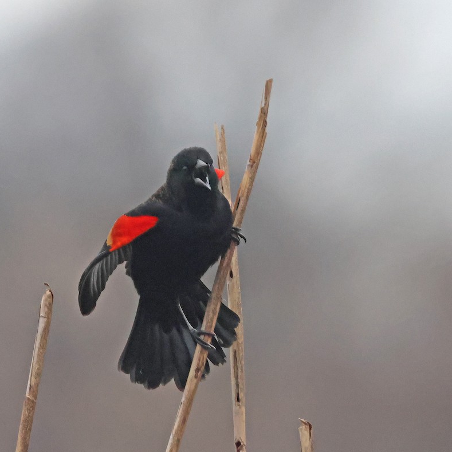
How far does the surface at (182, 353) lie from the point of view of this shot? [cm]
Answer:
Approximately 74.8 centimetres
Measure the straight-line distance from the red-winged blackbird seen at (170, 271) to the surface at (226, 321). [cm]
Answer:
Approximately 6.9 centimetres
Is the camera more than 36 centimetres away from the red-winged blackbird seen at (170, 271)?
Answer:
Yes
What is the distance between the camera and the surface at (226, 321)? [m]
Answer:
Approximately 0.706 metres
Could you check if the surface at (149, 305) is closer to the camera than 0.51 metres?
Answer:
No
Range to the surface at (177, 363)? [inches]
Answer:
Approximately 28.8 inches
